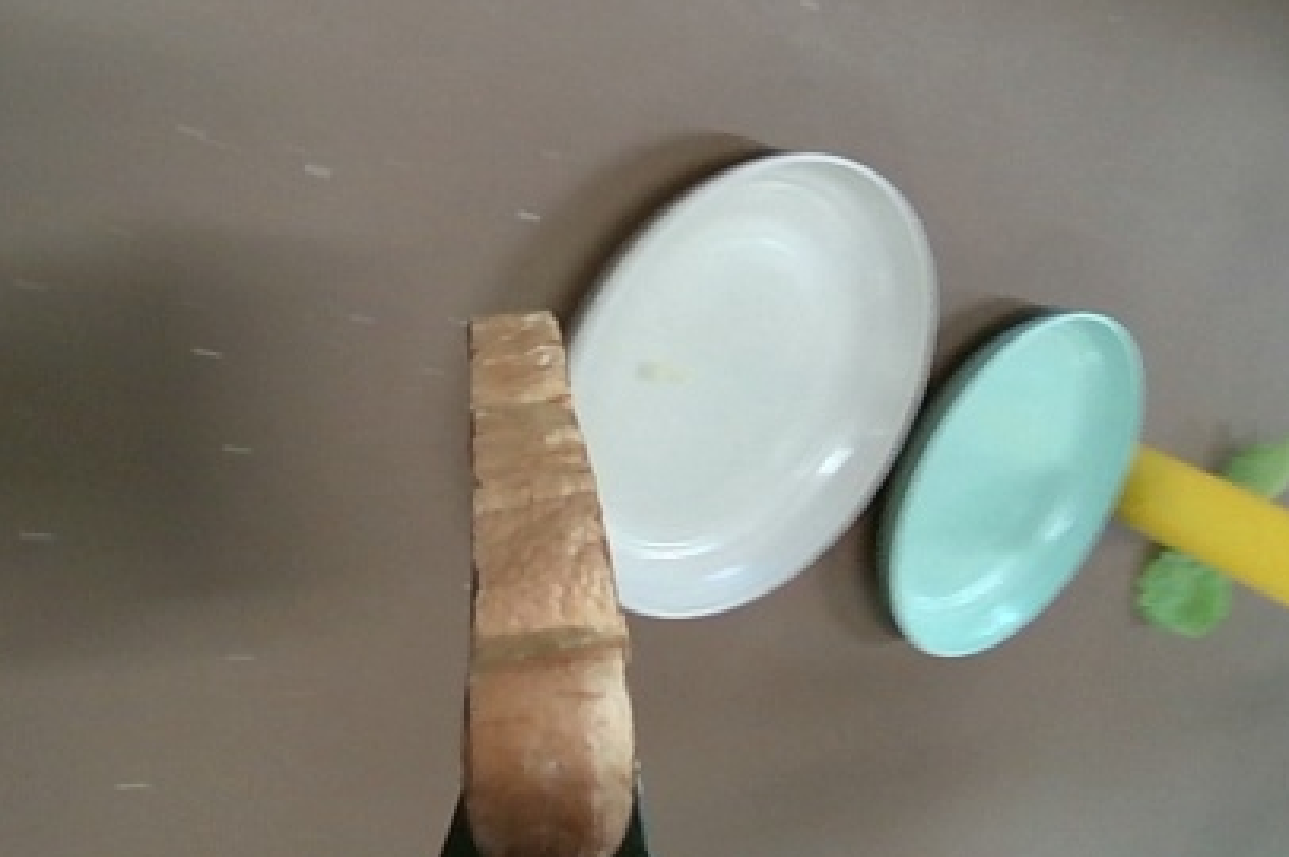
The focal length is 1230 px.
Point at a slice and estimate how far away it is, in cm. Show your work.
Location: (547, 601)
Endpoints: (469, 706), (631, 709)
Size in the image = sqrt((631 - 469)^2 + (709 - 706)^2) = 162 px
True size ≈ 1.7 cm
Distance = focal length * true size / size in the image = 1230 * 1.7 / 162 = 12.9 cm
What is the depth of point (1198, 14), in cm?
64.0
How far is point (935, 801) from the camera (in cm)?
77.8
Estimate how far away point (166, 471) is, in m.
0.380
